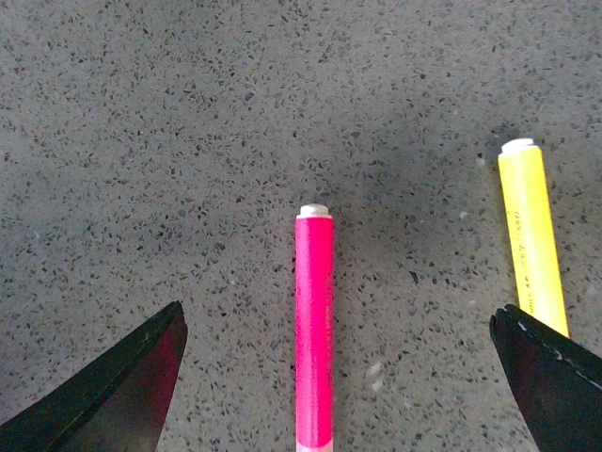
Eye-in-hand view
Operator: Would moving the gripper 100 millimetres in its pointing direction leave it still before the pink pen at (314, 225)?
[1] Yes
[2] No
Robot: [2] No
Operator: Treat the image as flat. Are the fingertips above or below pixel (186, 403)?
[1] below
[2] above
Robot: [2] above
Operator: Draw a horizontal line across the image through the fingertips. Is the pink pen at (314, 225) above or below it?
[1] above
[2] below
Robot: [1] above
